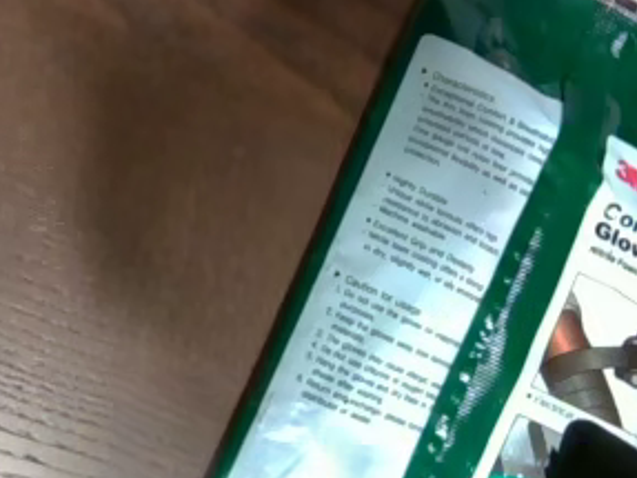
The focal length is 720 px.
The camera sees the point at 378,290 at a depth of 219 millimeters.
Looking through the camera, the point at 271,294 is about 222 millimeters away.
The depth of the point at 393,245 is 221 millimeters.
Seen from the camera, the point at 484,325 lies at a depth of 228 millimeters.
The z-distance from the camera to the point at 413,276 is 222 millimeters.
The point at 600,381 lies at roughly 236 millimeters from the camera.
